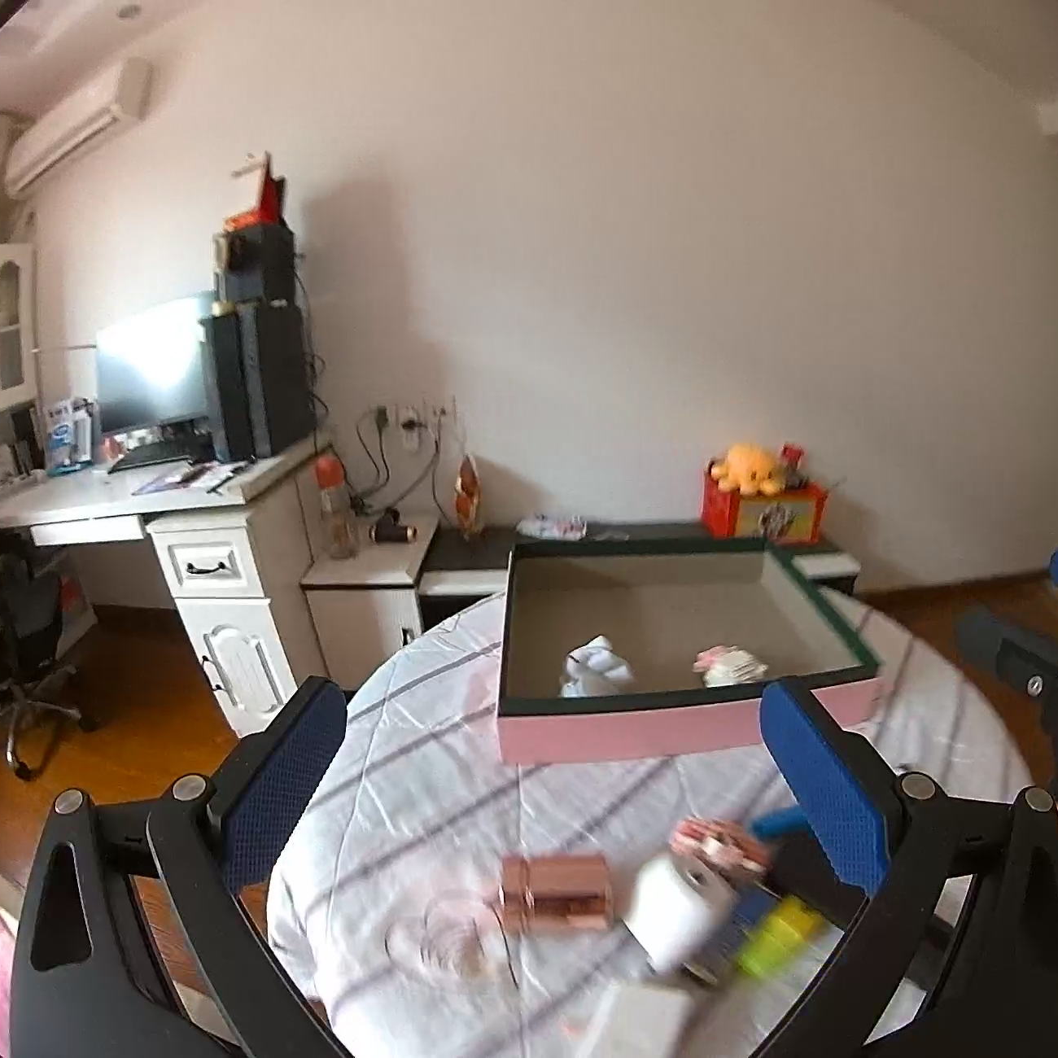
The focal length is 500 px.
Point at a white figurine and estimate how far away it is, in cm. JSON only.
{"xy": [596, 668], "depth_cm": 34.5}
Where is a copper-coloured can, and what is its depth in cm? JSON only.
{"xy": [557, 892], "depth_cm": 19.2}
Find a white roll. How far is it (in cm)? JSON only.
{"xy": [679, 912], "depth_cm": 17.3}
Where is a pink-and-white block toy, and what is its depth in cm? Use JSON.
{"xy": [730, 664], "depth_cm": 35.8}
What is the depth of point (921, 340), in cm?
129.3
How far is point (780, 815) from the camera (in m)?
0.249
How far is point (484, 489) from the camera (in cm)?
144.0
